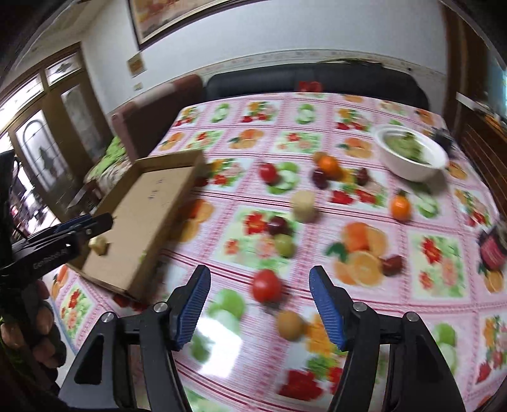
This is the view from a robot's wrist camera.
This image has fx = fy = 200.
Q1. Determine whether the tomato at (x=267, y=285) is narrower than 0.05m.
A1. yes

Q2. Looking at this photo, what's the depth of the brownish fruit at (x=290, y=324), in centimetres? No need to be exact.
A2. About 15cm.

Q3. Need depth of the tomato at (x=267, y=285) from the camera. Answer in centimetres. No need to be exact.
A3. The depth is 17cm.

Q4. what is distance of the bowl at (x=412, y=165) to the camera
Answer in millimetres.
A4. About 213mm.

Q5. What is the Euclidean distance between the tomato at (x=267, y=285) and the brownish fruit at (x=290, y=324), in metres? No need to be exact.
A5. I'd say 0.04m.

